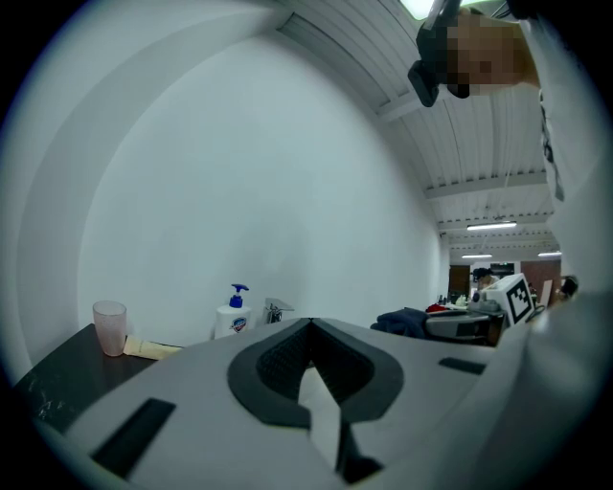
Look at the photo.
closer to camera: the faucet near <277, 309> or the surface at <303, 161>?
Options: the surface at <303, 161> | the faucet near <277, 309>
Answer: the faucet near <277, 309>
